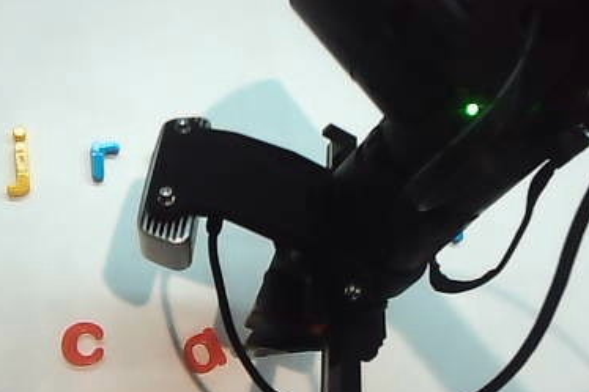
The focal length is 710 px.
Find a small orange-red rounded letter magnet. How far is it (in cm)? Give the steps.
Location: (213, 358)
Edge pixels: (186, 360), (220, 343)
Size in pixels = √((220 - 186)² + (360 - 343)²) = 38 px
Actual size ≈ 2.2 cm
Depth = focal length · actual size / size in pixels = 710 · 2.2 / 38 = 41.1 cm
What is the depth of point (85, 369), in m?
0.395
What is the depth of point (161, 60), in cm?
46.8
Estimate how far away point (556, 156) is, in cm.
25.9
